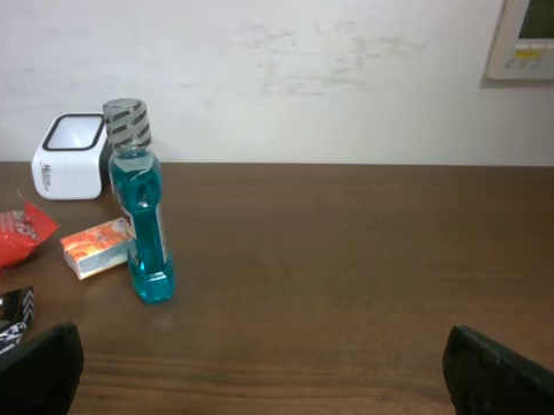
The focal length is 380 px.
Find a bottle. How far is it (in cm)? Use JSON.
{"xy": [134, 167], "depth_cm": 27.8}
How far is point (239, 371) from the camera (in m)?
0.280
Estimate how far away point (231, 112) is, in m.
0.594
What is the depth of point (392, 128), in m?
0.599
